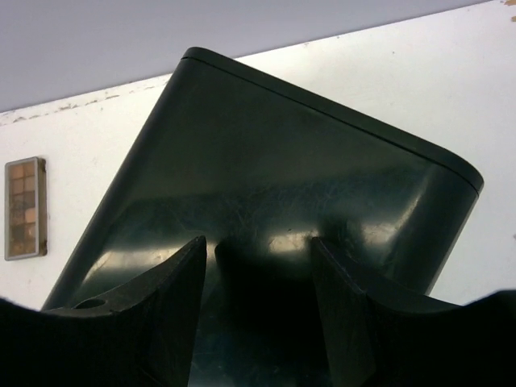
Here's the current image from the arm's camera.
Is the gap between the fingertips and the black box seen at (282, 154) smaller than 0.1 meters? Yep
